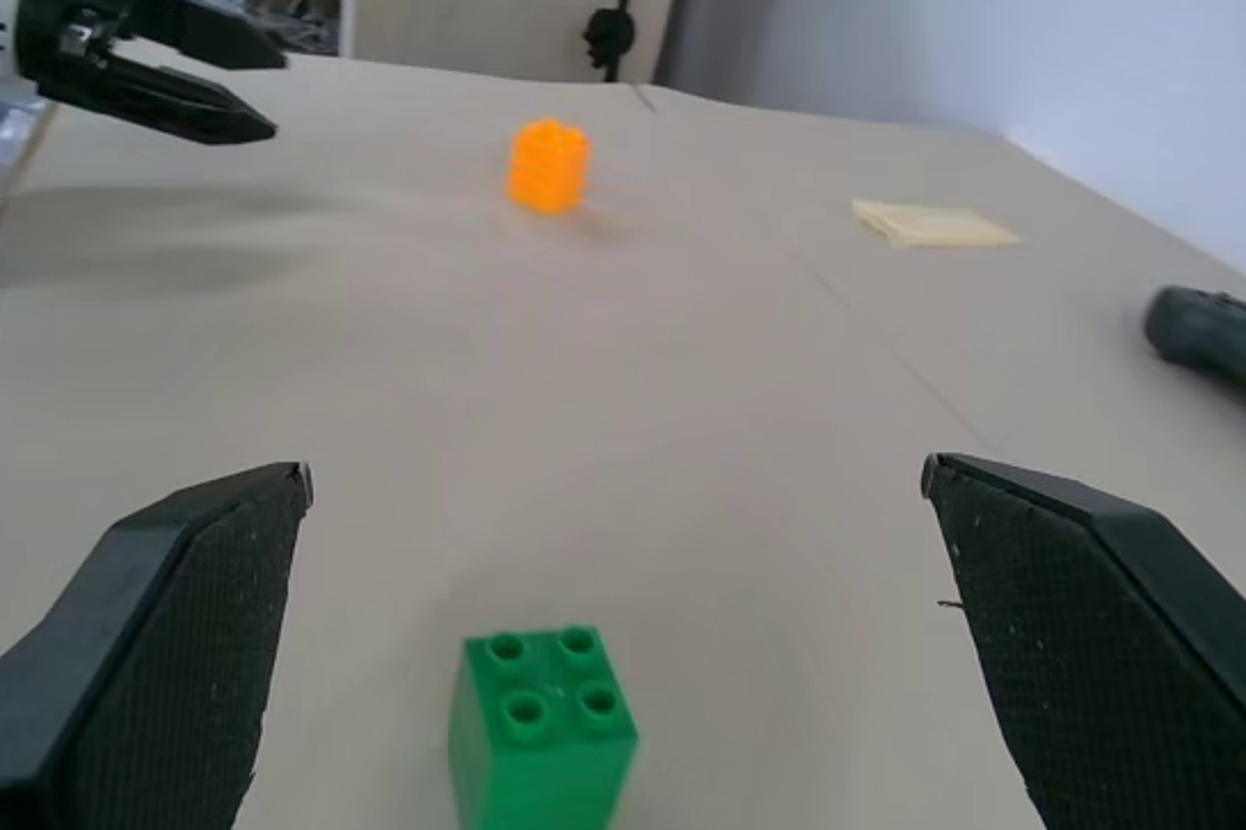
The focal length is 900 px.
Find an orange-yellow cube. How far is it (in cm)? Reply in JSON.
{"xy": [552, 152], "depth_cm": 47.8}
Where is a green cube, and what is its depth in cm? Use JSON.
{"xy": [540, 741], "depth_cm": 17.6}
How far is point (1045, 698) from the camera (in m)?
0.08
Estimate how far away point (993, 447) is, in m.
0.38
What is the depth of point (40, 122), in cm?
45.8
